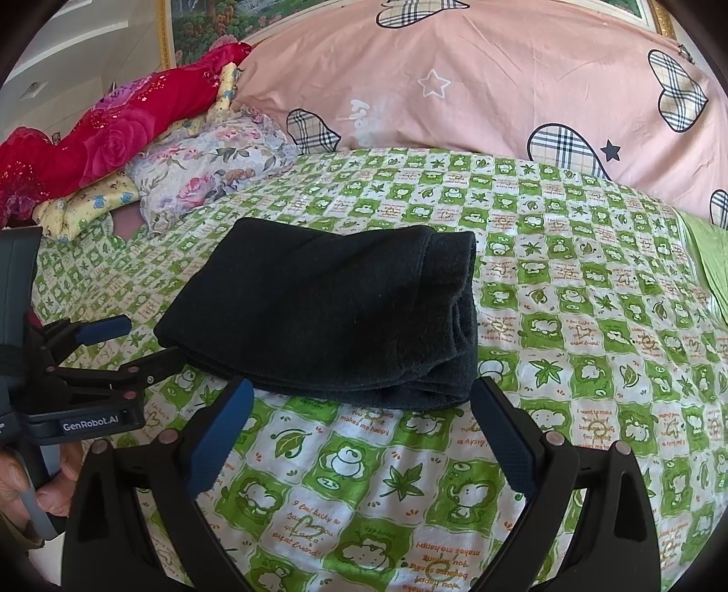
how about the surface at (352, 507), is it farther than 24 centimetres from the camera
nope
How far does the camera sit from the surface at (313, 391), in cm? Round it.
18 centimetres
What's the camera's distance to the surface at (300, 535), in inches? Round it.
5 inches
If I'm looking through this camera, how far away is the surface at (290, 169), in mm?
596 millimetres
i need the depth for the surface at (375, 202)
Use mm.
418 millimetres
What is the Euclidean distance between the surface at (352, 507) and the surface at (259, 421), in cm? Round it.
9 centimetres
